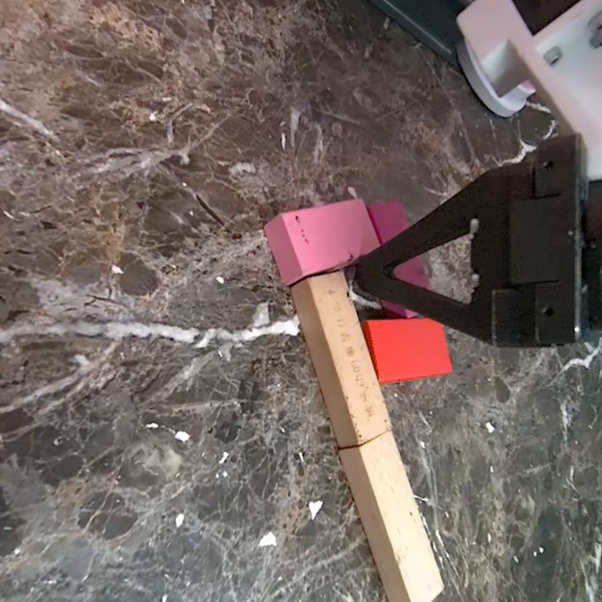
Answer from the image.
**Determine the physical width of the pink block at pixel <326, 237>.**
Somewhere near 2.9 cm.

**distance from camera to the red block at pixel <406, 343>?**
About 27.6 cm from the camera.

**How far from the camera would you say the pink block at pixel <326, 237> is?**
Depth: 26.0 cm.

